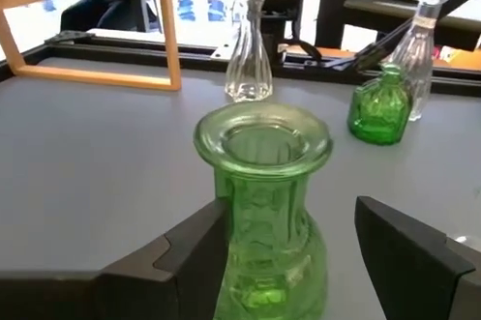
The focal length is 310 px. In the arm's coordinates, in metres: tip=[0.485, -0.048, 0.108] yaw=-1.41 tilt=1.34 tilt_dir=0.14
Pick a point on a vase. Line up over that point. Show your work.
Vase: pixel (379, 110)
Spot straight below the gripper: (292, 208)
Gap right in the picture ≈ 0.119 m
Gap up in the picture ≈ 0.227 m
Picture right, in the arm's axes = (cos(yaw), sin(yaw)) = (cos(-1.41), sin(-1.41)) = (0.160, -0.987)
Picture up, in the arm's axes = (-sin(yaw), cos(yaw)) = (0.987, 0.160)
Move = gap right × picture right + gap up × picture up = 0.119 × (0.160, -0.987) + 0.227 × (0.987, 0.160) = (0.243, -0.081) m
Target = tip + move = (0.485, -0.048) + (0.243, -0.081) = (0.728, -0.129) m
Length of the move = √(0.243² + (-0.081)²) = 0.256 m
Lined up to begin with (within 0.02 m)? 0.256 ≥ 0.02, so no
